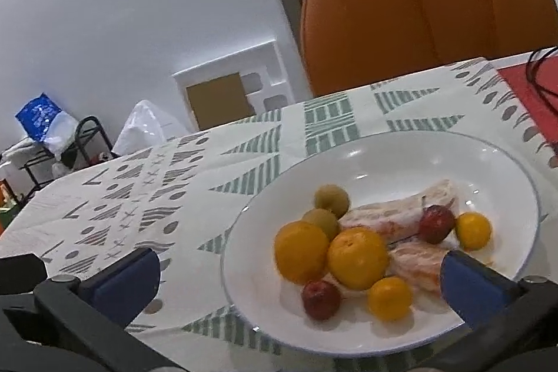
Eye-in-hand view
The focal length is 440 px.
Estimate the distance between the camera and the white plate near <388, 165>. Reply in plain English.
Around 34.7 cm.
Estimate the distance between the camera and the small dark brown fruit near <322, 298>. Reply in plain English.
Around 25.2 cm.
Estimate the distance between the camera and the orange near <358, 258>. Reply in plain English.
Around 25.6 cm.
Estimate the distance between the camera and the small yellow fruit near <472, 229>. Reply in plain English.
Around 25.3 cm.
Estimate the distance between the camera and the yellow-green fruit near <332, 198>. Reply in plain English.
Around 32.8 cm.
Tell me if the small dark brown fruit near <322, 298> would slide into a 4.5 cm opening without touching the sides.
Yep.
